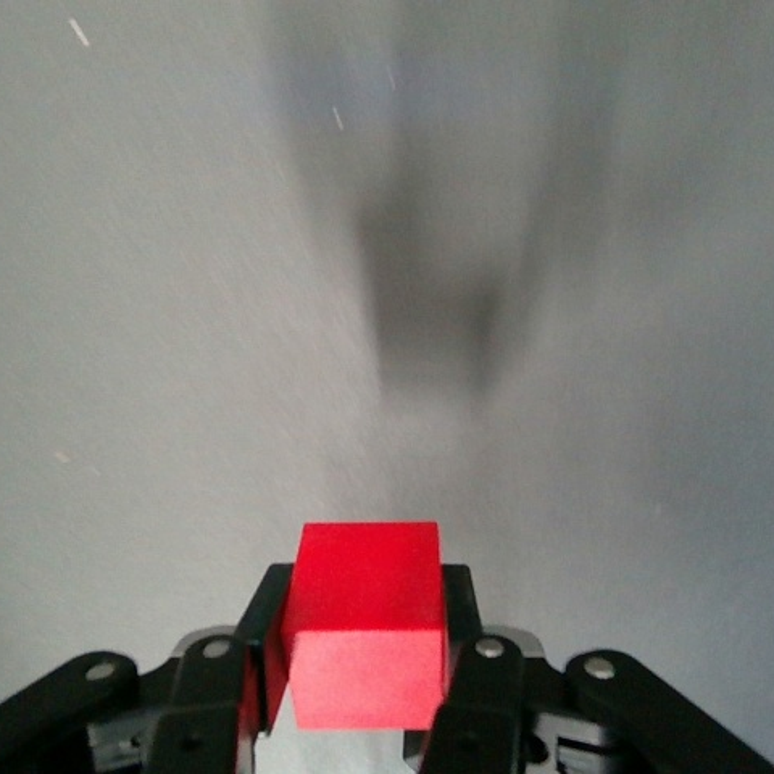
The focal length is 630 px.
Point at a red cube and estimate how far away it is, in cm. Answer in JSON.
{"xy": [365, 613], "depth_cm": 13.3}
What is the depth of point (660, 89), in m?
0.158
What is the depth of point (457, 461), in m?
0.223
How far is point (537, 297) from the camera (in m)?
0.188
